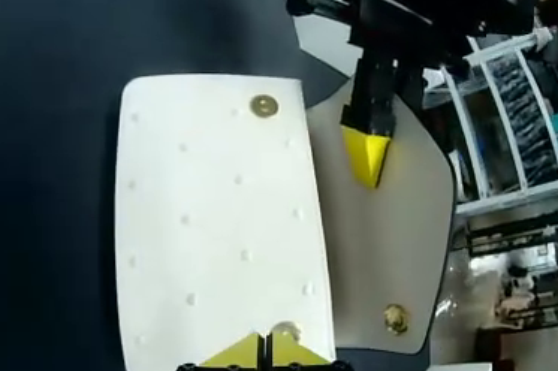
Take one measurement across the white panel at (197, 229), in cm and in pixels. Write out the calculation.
Physical size ≈ 13.1 cm
Edges: (115, 237), (320, 219)
Size in the image = √((320 - 115)² + (237 - 219)²) = 206 px
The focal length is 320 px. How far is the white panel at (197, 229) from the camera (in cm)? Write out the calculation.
Depth = focal length · physical size / size in the image = 320 · 13.1 / 206 = 20.3 cm
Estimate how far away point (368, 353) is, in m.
0.398
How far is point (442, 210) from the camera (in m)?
0.149
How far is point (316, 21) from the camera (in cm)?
40.5
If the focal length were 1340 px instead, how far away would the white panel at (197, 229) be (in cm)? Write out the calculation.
Depth = focal length · physical size / size in the image = 1340 · 13.1 / 206 = 85.2 cm
